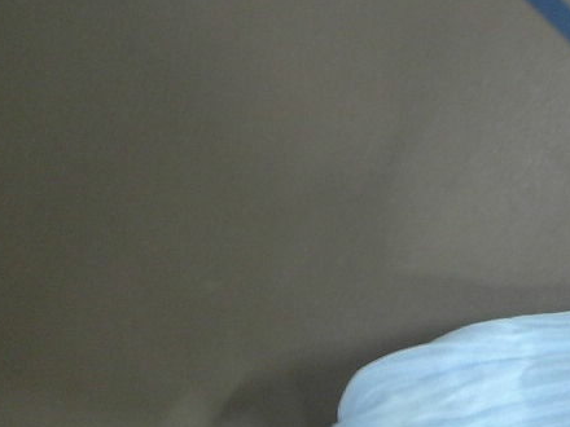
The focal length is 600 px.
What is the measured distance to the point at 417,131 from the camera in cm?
18.9

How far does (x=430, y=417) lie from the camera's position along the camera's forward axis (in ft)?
0.576

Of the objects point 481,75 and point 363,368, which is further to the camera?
point 481,75

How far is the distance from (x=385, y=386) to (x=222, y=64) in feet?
0.341

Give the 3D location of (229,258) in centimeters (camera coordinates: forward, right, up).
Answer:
(17.6, -1.6, -1.3)

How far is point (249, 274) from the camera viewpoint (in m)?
0.177

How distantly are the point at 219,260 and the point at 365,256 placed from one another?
0.146ft

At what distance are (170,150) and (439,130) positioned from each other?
3.32 inches

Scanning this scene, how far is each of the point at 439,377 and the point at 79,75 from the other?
13.3cm

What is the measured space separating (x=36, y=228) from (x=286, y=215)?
6.8cm

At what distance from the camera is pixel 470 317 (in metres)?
0.190

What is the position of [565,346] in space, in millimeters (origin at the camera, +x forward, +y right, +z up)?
(188, 88, -42)

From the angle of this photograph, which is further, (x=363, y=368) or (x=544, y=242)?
(x=544, y=242)

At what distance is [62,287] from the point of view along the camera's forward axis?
0.166 meters

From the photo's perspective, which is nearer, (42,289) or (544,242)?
(42,289)

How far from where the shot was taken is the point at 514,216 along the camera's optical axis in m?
0.194

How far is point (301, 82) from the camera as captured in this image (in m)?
0.181

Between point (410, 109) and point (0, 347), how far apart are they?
13.5 cm

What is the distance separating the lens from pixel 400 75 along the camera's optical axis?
188 mm

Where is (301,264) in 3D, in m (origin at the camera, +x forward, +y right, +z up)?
(0.180, 0.005, -0.015)

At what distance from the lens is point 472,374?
0.582 ft
